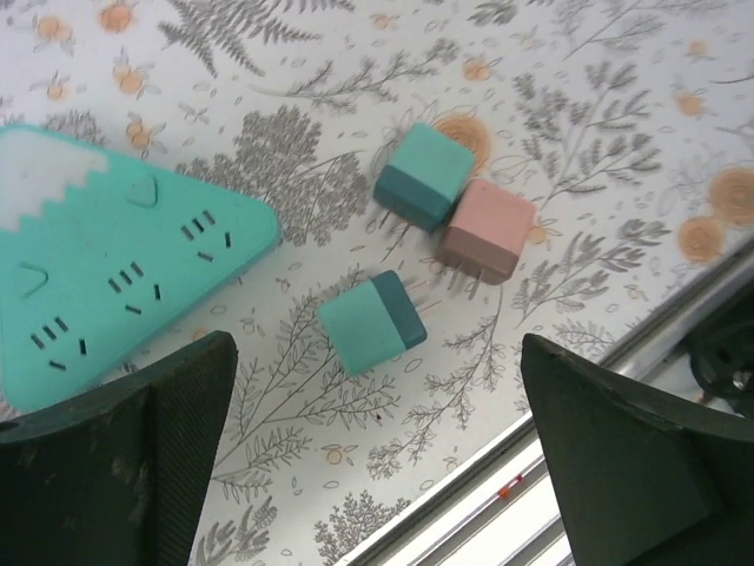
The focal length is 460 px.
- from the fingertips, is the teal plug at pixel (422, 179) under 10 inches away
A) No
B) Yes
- B
